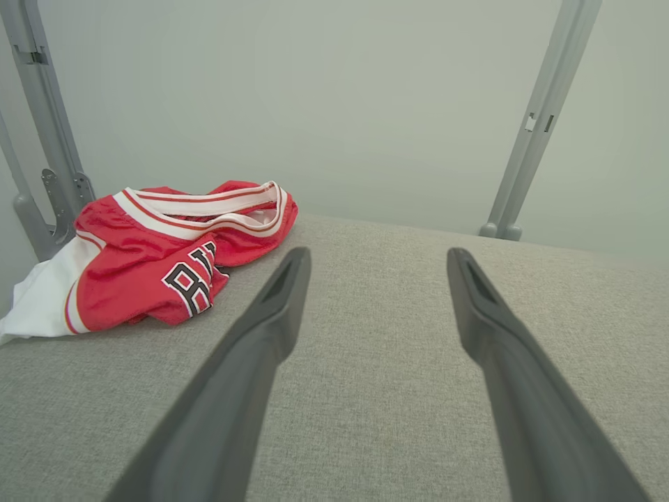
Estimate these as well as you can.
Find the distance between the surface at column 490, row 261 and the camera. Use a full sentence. Relative to the camera, the surface at column 490, row 261 sits at a depth of 40.2 centimeters.
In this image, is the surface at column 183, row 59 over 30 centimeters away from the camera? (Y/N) Y
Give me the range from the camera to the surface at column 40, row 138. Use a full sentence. The distance from the camera to the surface at column 40, row 138 is 68.9 centimeters.
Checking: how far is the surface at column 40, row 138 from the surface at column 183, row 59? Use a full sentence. The actual distance between the surface at column 40, row 138 and the surface at column 183, row 59 is close to 33.4 centimeters.
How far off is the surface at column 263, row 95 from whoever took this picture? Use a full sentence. Relative to the camera, the surface at column 263, row 95 sits at a depth of 65.1 centimeters.
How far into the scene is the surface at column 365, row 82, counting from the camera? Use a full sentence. The surface at column 365, row 82 lies at roughly 61.5 centimeters from the camera.
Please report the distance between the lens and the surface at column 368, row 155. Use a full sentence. The camera is separated from the surface at column 368, row 155 by 69.0 centimeters.
